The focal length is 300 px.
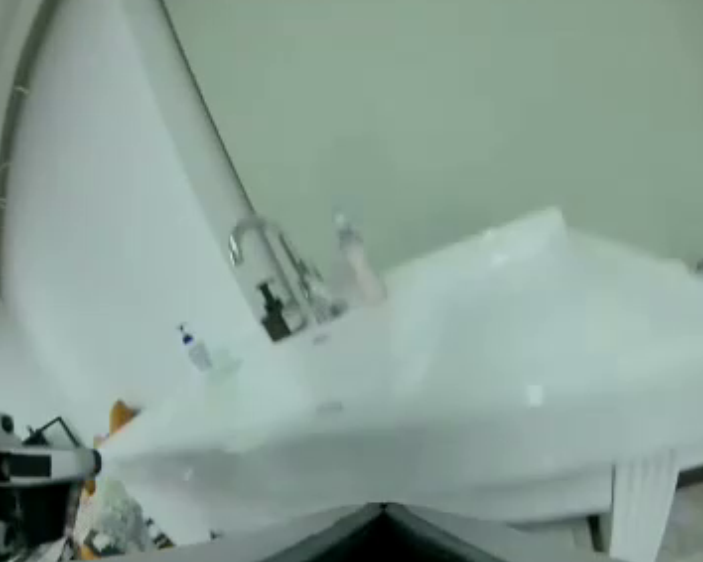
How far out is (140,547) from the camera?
64.8cm

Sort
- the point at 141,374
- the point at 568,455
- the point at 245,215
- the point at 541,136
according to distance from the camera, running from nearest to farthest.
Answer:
the point at 568,455, the point at 541,136, the point at 245,215, the point at 141,374

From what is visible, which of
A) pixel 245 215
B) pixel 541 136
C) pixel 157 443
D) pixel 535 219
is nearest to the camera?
pixel 157 443

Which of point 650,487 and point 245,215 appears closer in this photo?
point 650,487

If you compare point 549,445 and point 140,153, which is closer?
point 549,445

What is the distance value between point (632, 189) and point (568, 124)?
8.85 inches

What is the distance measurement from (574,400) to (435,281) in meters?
0.47

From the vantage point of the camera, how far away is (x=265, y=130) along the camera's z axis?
907mm

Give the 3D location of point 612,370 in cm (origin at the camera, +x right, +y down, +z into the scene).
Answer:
(11.2, 3.3, 9.7)

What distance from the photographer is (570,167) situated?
0.63 metres

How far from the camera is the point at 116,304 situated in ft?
3.81

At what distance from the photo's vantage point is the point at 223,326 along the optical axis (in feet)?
2.99

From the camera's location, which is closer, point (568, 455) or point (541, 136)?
point (568, 455)

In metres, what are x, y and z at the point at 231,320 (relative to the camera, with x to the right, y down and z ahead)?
(-0.366, 0.110, 0.893)

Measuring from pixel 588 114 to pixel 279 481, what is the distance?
91.9cm

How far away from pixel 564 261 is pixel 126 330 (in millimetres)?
1536

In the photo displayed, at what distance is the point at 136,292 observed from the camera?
3.507 ft

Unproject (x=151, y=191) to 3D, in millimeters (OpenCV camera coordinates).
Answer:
(-628, -305, 901)

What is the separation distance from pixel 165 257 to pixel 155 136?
375mm

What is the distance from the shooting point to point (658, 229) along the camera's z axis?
0.56m

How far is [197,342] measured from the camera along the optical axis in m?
0.81

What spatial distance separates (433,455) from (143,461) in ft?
1.28

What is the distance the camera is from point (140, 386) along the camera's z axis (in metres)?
1.29
